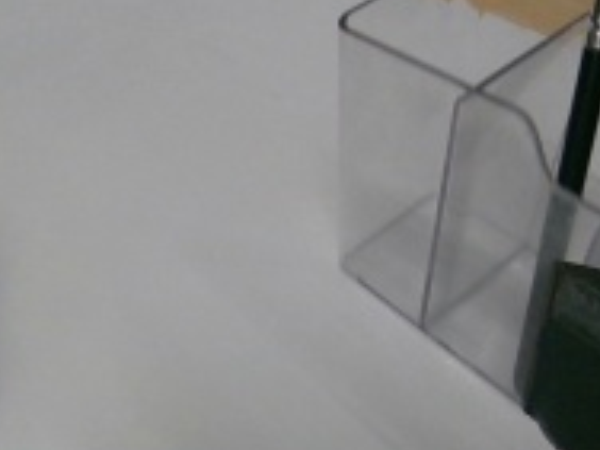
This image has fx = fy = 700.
farther from camera (point (62,234) vs the thin black handle located at (585,90)) ... point (62,234)
less depth (point (579,304) vs point (330,202)) ... point (579,304)
depth to point (461,381) ... 23.5 cm
range to point (266,336) ... 24.9 cm
line length the thin black handle located at (585,90) to point (266,336) ... 12.5 cm
